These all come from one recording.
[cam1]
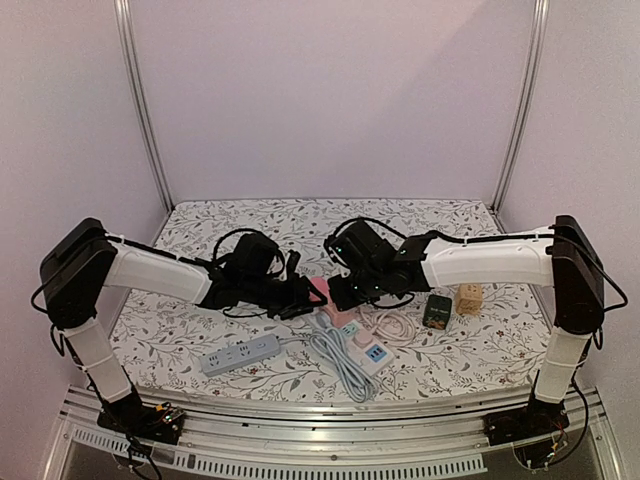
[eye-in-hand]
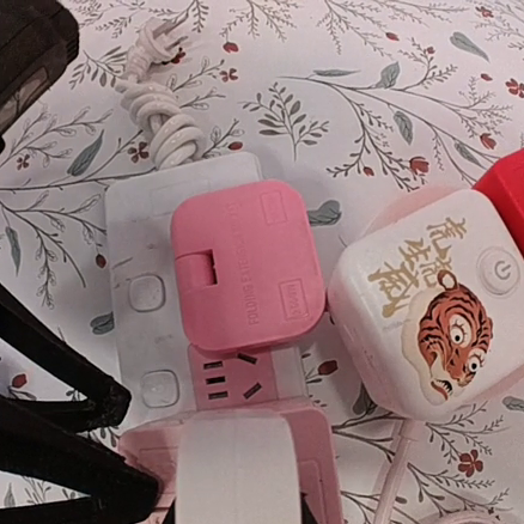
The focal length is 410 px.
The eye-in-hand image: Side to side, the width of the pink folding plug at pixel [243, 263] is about 5 cm.
